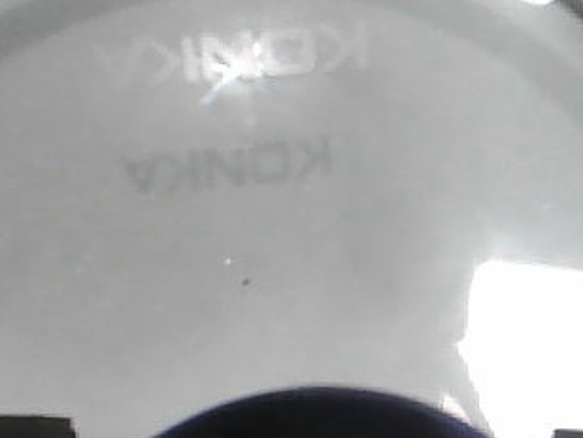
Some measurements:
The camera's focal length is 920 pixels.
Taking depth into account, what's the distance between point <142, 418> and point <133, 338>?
1.4cm.

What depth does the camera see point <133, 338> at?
15.4cm.

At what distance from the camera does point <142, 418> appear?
15.7cm.

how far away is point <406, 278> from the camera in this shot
15.7cm.

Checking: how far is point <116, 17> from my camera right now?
14.1cm.

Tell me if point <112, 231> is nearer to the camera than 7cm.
No.

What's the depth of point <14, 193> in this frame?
14.6cm.

